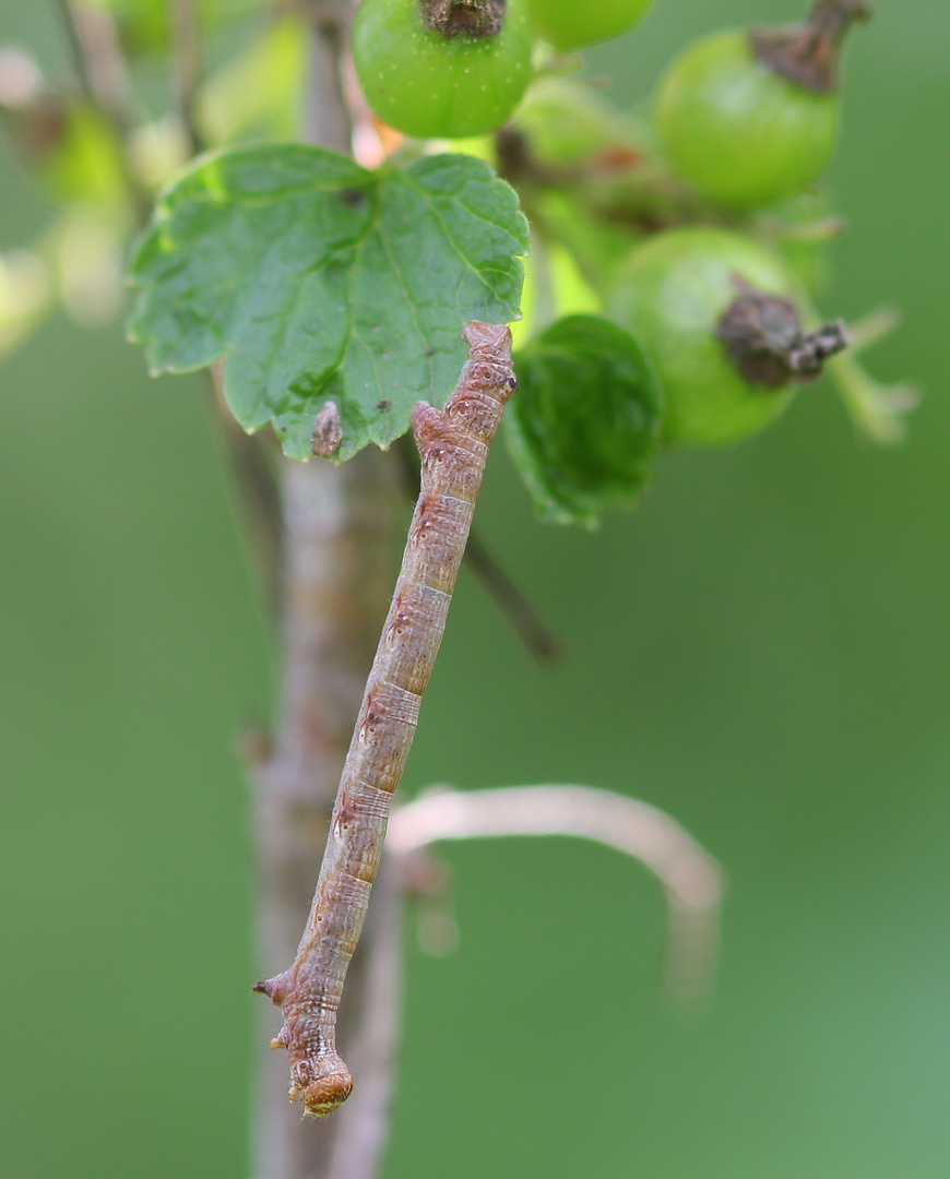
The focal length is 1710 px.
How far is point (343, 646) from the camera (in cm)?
8.7
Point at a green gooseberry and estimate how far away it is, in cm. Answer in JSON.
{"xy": [716, 332], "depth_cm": 7.7}
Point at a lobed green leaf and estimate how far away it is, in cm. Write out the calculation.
Position in the image: (328, 283)
Edges: (137, 300), (522, 265)
Size in the image = √((522 − 137)² + (300 − 265)²) = 387 px
Real size ≈ 1.7 cm
Depth = focal length × real size ÷ size in the image = 1710 × 1.7 ÷ 387 = 7.5 cm
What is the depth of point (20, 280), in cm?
10.3
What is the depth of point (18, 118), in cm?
10.2
